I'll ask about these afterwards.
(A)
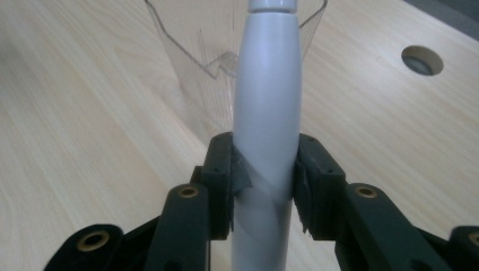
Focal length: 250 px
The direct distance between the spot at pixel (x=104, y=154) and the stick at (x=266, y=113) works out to 21.3 centimeters.
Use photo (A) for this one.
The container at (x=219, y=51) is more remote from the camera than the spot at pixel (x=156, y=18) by 10.6 centimeters.
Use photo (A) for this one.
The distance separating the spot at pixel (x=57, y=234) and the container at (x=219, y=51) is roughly 24.4 centimeters.
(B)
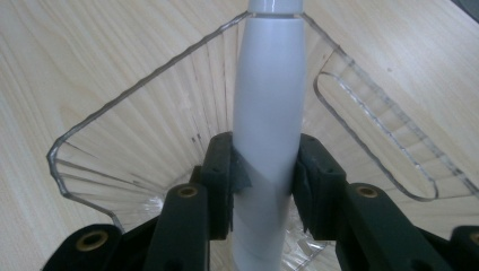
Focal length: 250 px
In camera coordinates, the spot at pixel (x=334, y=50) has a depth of 21.8 centimeters.
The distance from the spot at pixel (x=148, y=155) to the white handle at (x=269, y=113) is 12.4 centimeters.
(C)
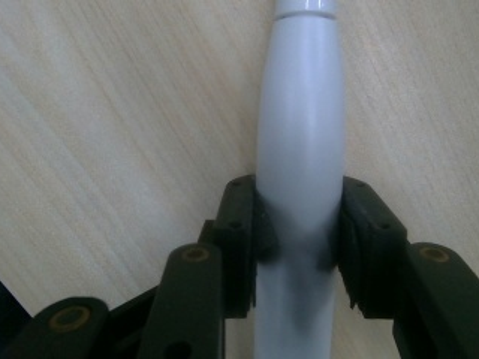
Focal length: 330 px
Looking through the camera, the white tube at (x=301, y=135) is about 8.0 centimeters away.
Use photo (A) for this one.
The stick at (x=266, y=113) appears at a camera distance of 8.4 centimeters.
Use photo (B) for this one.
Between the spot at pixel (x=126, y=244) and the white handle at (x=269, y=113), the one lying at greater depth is the white handle at (x=269, y=113).
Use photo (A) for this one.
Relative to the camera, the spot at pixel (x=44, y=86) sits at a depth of 27.4 centimeters.
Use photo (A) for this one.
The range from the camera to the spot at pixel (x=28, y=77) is 27.9 centimeters.
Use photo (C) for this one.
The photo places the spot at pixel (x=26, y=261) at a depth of 12.6 centimeters.
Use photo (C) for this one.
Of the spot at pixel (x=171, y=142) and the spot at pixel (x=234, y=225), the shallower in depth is the spot at pixel (x=234, y=225).
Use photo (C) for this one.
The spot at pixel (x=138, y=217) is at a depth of 11.8 centimeters.
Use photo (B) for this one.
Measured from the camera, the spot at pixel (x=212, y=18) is 21.4 centimeters away.
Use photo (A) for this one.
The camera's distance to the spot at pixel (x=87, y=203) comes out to 22.1 centimeters.
